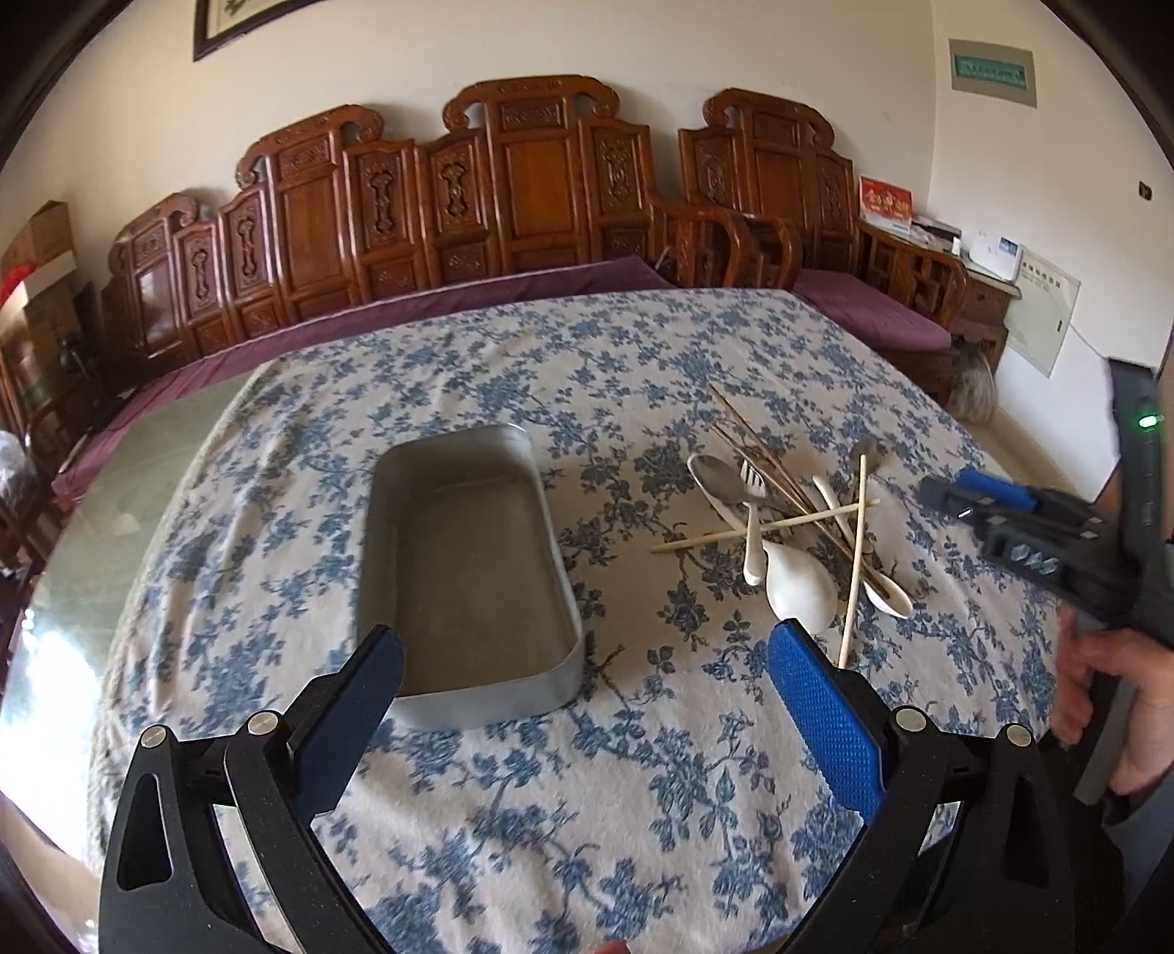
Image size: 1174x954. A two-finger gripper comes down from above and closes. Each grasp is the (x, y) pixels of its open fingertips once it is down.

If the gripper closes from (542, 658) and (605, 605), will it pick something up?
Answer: Yes

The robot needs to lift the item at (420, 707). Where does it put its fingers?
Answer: [[508, 669], [530, 741]]

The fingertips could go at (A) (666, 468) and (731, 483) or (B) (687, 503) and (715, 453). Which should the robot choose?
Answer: B

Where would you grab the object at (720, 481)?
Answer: [[679, 495], [735, 460]]

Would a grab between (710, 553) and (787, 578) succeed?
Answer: Yes

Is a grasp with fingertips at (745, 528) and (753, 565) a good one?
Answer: No

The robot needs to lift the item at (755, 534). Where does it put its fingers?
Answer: [[726, 549], [770, 560]]

